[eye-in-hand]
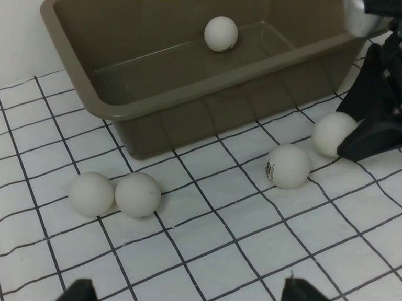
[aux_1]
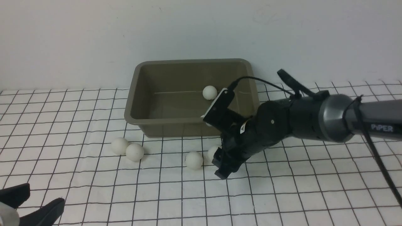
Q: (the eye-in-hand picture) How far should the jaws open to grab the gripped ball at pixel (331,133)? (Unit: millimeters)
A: roughly 30 millimeters
